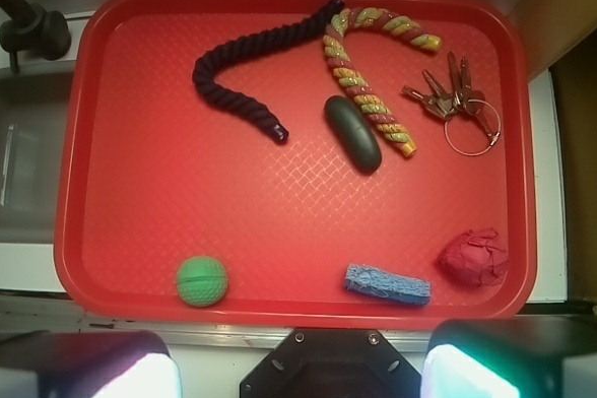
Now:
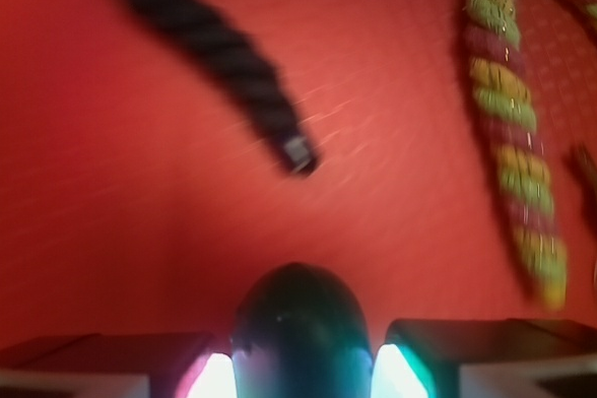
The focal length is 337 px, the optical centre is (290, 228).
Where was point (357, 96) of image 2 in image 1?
[297, 105]
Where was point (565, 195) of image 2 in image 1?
[409, 109]
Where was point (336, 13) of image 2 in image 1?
[280, 81]
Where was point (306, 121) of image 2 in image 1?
[280, 119]
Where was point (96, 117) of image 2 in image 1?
[209, 142]
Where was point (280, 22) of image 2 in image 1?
[261, 91]
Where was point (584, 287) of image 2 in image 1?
[446, 146]
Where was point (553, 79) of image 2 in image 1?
[380, 66]
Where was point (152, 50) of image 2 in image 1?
[222, 115]
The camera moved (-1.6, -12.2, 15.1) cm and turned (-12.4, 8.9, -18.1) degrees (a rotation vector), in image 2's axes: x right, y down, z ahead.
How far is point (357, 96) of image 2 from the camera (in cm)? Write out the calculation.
In image 1: (297, 105)
Lens distortion: small
Corrected for the turn = (297, 105) rotated by (12.4, -8.9, 18.1) degrees = (298, 16)
Disparity in y = 16 - 96 = -80 px
Pixels from centre = 16 - 228 = -212 px
Depth = (focal length × move down - pixels from centre × move ahead) / disparity = (337 × (-12.2) - (-212) × 15.1) / (-80) = (-4111.4 - (-3201.2)) / (-80) = -910.2 / (-80) = 11.4 cm
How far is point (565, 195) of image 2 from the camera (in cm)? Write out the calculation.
In image 1: (409, 109)
Lens distortion: too large to triangulate
Depth ≈ 13.2 cm
